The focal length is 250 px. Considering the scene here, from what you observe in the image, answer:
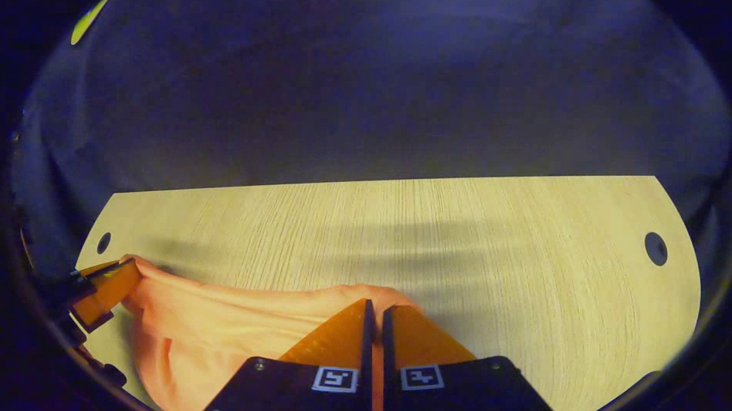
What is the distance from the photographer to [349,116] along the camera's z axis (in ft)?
0.71

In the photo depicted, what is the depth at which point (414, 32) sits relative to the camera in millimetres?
144

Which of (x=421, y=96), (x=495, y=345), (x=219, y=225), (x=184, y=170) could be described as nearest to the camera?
(x=495, y=345)

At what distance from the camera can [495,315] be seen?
0.501 ft

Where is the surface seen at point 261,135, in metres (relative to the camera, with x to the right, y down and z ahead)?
(-0.113, -0.084, 0.240)

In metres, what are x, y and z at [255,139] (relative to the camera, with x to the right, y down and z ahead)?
(-0.123, -0.082, 0.245)

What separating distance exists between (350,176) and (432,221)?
0.11 metres

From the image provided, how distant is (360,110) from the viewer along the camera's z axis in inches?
8.32

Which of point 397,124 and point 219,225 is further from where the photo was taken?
point 219,225

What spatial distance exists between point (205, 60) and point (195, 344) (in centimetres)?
30.5

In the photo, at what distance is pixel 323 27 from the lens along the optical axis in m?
0.14

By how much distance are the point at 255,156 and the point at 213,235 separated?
118 mm

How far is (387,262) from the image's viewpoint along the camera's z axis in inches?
8.06

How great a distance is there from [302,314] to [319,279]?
0.128ft

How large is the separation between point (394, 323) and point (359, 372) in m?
0.05

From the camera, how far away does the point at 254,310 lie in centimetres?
17.8

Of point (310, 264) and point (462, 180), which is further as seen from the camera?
point (462, 180)

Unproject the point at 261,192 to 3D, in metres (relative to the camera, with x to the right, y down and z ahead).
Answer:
(-0.133, -0.018, 0.295)

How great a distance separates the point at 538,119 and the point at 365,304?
244 millimetres

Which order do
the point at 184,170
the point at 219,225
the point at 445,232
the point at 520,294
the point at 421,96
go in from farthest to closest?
the point at 184,170 > the point at 219,225 > the point at 445,232 > the point at 421,96 > the point at 520,294

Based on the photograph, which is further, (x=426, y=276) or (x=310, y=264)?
(x=310, y=264)

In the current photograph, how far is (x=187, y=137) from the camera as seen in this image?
242 mm

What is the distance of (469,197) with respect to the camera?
0.24 metres
